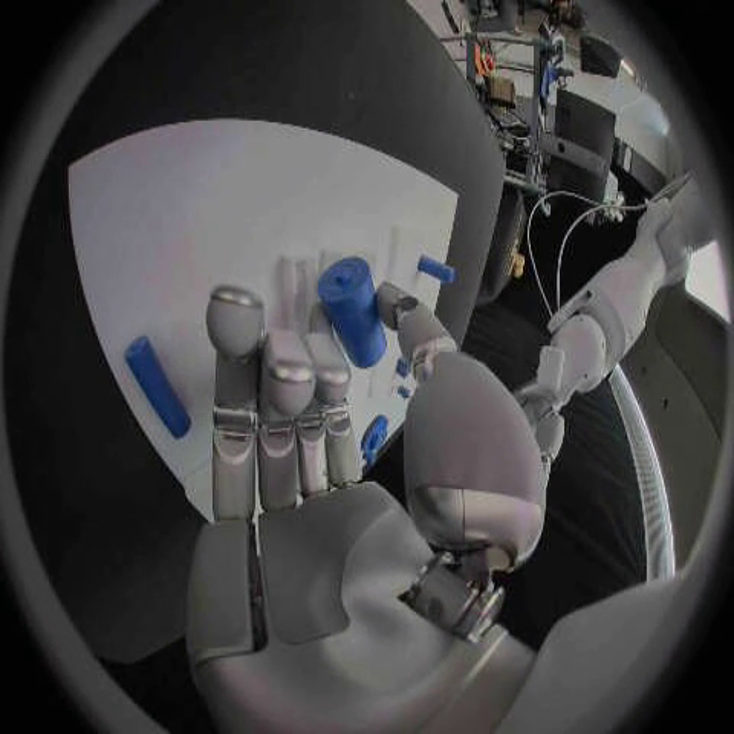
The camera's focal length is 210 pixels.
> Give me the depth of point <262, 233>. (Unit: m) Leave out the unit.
0.101
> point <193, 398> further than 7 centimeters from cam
Yes.
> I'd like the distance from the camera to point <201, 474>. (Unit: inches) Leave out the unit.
4.9
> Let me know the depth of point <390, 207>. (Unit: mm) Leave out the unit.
163
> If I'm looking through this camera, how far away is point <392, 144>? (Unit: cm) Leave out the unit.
13.8
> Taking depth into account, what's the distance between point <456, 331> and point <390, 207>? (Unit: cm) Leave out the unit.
44.8
